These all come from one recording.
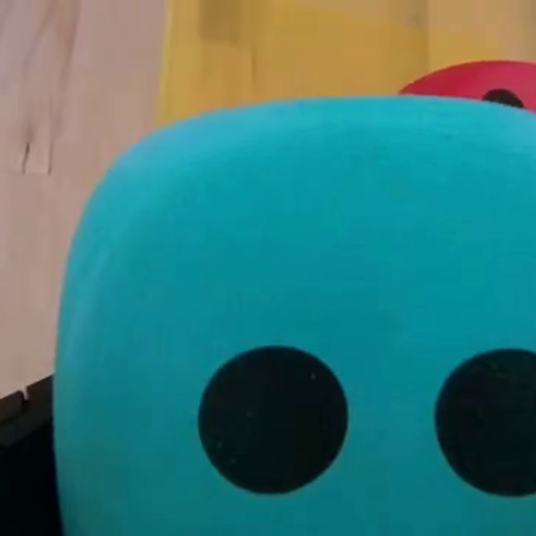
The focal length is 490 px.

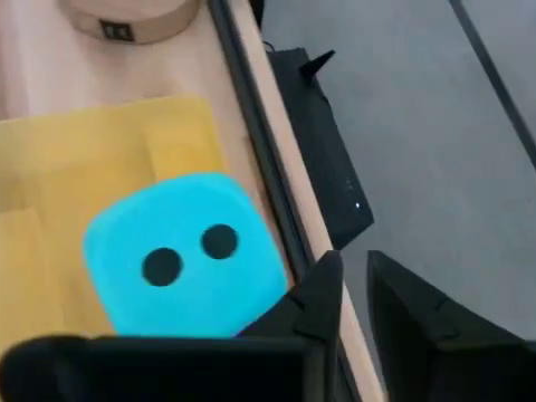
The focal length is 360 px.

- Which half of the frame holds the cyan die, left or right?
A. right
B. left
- B
